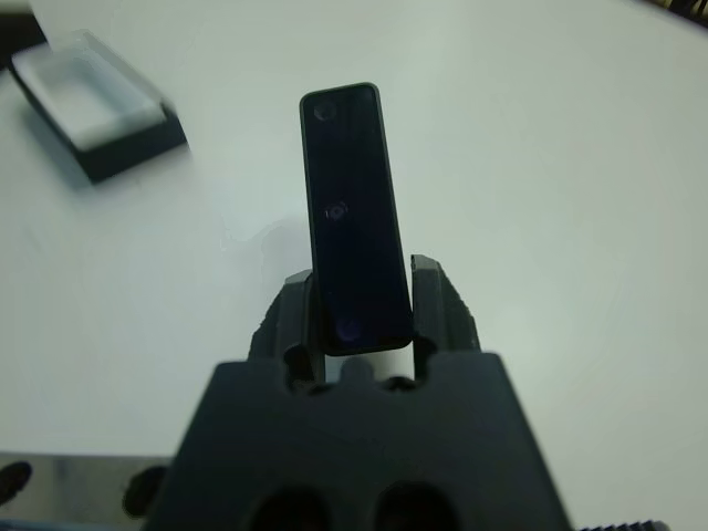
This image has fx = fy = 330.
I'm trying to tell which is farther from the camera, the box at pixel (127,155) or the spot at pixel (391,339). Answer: The box at pixel (127,155).
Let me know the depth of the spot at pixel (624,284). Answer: 162 mm.
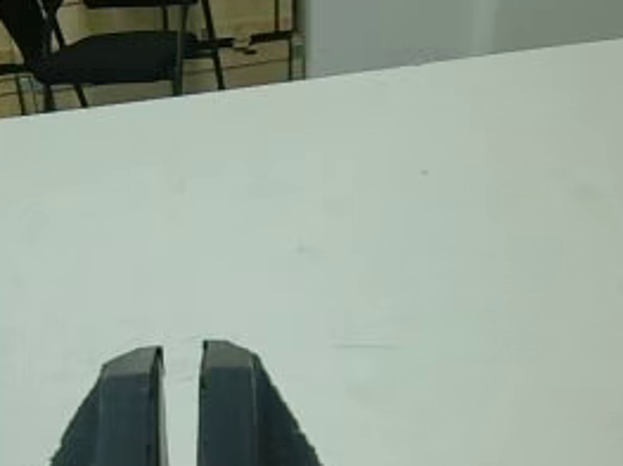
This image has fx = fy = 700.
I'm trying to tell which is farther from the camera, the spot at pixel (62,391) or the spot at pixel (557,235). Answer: The spot at pixel (557,235).
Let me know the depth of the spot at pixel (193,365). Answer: 257 mm.
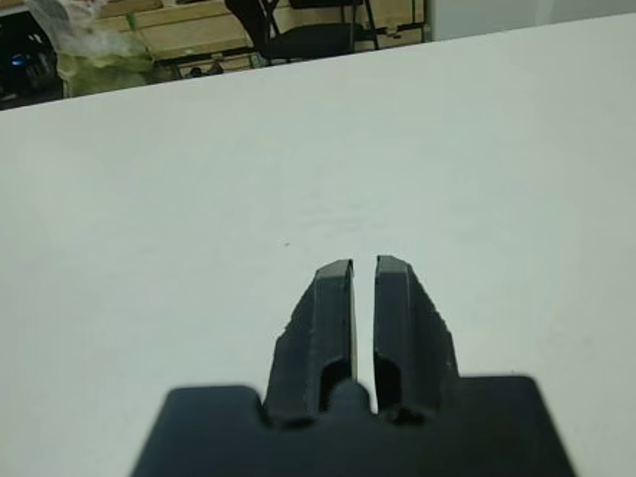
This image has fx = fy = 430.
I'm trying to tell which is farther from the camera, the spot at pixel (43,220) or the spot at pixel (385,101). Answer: The spot at pixel (385,101).
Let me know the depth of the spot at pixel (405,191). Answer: 265 mm.
